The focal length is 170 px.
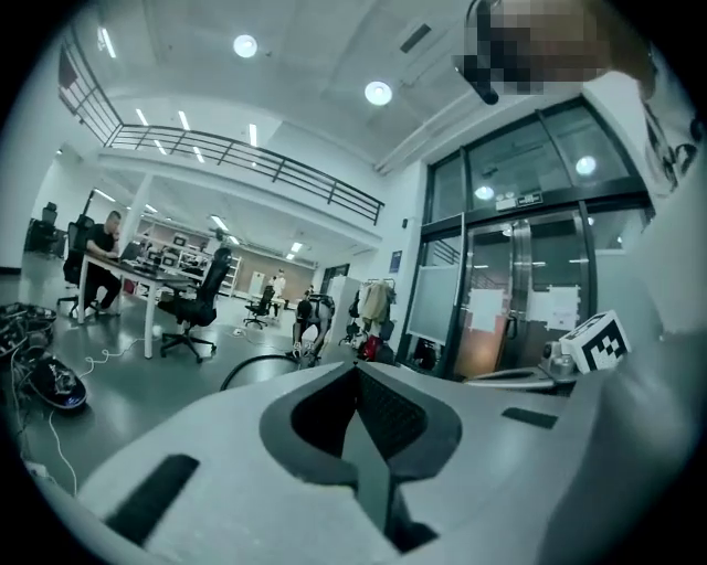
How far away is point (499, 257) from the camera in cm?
178.5

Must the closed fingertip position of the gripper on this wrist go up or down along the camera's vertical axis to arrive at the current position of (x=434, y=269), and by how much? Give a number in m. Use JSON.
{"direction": "up", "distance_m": 0.244}

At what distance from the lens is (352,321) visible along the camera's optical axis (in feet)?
13.106

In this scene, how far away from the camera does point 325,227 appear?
343.8 cm

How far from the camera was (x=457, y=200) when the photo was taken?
8.801 feet

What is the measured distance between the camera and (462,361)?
191.5cm

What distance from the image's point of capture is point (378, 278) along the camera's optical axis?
3648 millimetres

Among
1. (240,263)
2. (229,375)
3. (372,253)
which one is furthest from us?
(240,263)

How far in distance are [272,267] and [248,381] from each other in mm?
6916

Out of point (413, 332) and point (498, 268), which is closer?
point (498, 268)

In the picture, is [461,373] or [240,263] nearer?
[461,373]

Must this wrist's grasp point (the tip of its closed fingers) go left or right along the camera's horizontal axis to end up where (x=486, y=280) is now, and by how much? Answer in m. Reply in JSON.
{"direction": "right", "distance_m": 1.794}

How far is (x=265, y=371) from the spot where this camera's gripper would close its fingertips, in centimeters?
203.4

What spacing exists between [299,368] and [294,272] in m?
6.569

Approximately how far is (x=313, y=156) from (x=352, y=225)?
2.076m

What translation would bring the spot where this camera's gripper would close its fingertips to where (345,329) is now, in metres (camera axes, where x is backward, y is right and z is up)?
(-3.834, -0.200, -1.137)

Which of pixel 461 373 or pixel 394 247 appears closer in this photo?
pixel 461 373

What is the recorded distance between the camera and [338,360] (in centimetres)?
260.4

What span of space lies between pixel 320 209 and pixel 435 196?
251.4cm

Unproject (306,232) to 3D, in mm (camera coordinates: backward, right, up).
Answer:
(-4261, -1241, 1292)

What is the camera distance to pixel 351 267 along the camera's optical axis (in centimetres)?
518.8

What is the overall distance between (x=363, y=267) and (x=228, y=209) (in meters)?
3.873

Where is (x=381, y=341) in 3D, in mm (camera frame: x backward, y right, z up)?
(-2717, 486, -1042)

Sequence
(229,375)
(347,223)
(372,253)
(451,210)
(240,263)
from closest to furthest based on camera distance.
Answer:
(229,375) < (451,210) < (347,223) < (372,253) < (240,263)

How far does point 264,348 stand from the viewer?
220.3cm

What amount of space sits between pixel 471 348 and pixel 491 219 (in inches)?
72.83

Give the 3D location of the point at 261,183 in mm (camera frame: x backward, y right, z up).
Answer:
(-2686, -1755, 1857)
